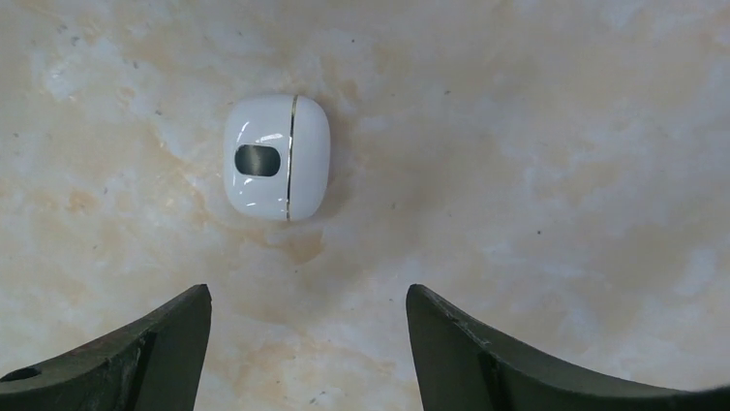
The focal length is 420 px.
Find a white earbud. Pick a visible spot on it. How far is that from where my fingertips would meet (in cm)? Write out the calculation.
Where the fingertips would meet: pixel (308, 293), depth ~ 14.9 cm
White earbud: pixel (278, 133), depth ~ 16.7 cm
Forward = object depth - fingertip depth = 16.7 - 14.9 = 1.8 cm
Right of the fingertips ~ -1.3 cm
Down from the fingertips ~ -6.1 cm
Total distance = sqrt(forward**2 + right**2 + down**2) = sqrt(1.8**2 + (-1.3)**2 + (-6.1)**2) = 6.5 cm
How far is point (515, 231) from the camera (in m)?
0.20
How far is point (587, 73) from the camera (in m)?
0.18
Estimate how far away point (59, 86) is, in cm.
18.9
